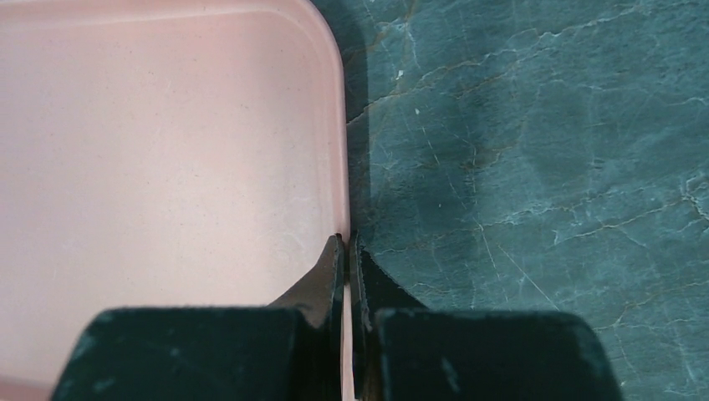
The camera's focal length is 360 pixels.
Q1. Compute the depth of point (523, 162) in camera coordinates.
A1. 13.0 centimetres

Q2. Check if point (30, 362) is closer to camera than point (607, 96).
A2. No

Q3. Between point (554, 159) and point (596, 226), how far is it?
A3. 3.1 centimetres

